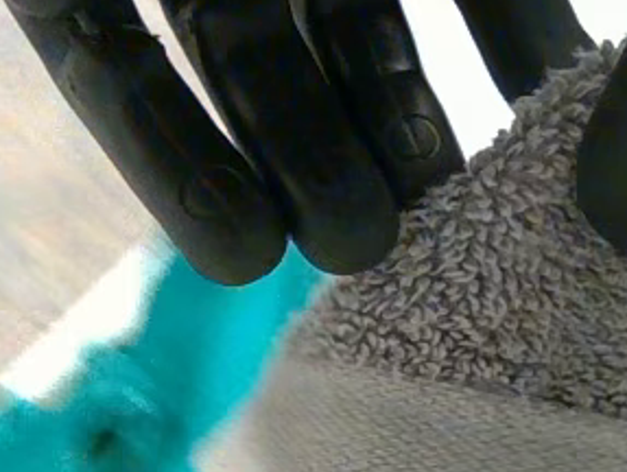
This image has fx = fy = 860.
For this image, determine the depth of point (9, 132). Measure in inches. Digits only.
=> 24.3
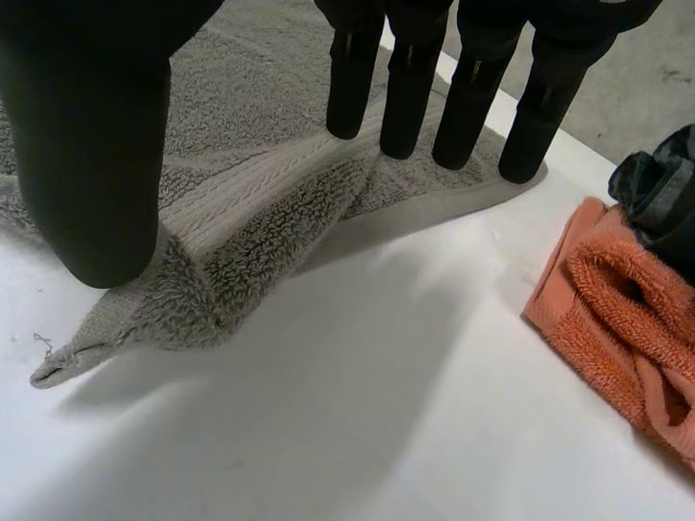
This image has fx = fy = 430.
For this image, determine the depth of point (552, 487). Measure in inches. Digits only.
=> 6.2
